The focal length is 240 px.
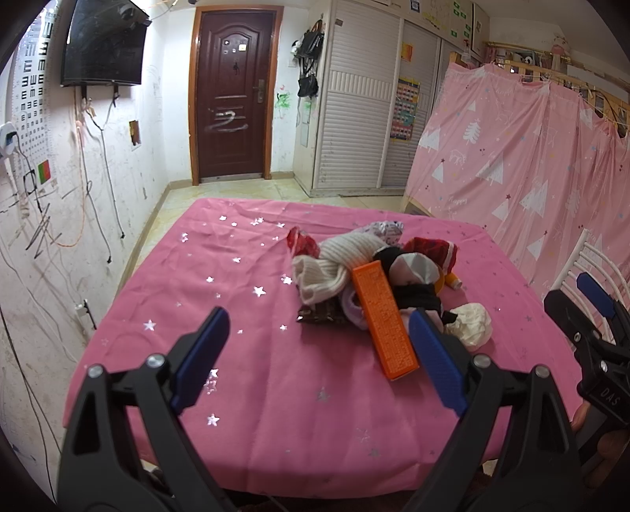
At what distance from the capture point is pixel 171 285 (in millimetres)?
228

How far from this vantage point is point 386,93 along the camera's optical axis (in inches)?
76.13

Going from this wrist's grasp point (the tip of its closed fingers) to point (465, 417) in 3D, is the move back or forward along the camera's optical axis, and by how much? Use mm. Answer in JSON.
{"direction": "back", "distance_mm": 85}

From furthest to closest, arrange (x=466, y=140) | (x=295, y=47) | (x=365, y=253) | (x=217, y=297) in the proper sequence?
(x=295, y=47)
(x=466, y=140)
(x=217, y=297)
(x=365, y=253)

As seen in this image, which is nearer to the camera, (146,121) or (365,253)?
(365,253)

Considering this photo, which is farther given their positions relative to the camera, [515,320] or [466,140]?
[466,140]

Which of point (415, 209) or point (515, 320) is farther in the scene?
point (415, 209)

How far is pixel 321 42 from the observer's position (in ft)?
4.89

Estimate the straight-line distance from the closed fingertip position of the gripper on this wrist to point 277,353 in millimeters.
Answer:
82

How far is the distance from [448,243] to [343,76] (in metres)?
2.11

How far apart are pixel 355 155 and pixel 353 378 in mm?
2327

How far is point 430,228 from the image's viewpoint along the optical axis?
1.331 feet

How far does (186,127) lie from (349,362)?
2.67 m

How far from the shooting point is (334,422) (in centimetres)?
13.9

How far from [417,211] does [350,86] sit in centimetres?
127.8

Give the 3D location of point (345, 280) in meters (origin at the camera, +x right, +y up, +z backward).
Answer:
(0.022, -0.027, -0.201)

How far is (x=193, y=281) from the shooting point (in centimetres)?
23.9

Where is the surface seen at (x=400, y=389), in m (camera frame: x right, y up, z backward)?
(0.065, -0.112, -0.162)

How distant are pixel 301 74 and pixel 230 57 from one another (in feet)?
2.60

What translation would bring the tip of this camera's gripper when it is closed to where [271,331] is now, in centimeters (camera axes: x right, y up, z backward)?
(-4.1, -3.8, -7.2)

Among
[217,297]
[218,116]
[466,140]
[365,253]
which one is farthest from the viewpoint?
[218,116]

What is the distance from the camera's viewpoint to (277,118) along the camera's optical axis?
91.56 inches

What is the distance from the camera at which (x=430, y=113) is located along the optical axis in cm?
225.0

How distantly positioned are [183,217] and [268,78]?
242.3 cm

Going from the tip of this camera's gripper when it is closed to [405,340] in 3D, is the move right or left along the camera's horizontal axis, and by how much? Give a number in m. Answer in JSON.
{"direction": "right", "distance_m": 0.065}

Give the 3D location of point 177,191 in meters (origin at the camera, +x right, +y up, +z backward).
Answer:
(-1.520, 0.615, -2.252)

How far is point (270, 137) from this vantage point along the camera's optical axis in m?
2.41
